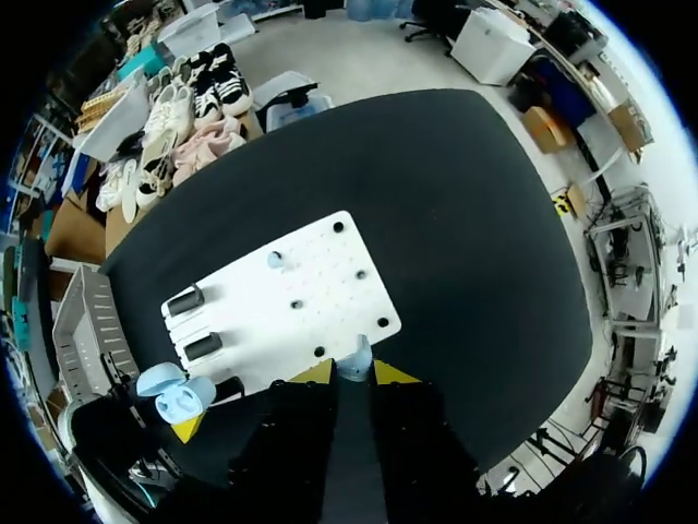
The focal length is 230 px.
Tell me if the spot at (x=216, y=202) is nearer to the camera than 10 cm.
Nope.

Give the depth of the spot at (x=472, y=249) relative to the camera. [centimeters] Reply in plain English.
The spot at (x=472, y=249) appears at a camera distance of 28.2 cm.

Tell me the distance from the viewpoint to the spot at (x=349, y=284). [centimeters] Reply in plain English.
The camera sees the spot at (x=349, y=284) at a depth of 26.1 cm.

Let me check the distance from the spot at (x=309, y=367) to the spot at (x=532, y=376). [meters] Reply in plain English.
Measured in 3D, the distance from the spot at (x=309, y=367) to the spot at (x=532, y=376) is 0.366 m.

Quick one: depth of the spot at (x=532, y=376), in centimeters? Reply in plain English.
From where the picture was taken, the spot at (x=532, y=376) is about 27.8 cm away.

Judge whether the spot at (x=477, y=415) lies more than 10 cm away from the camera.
Yep.

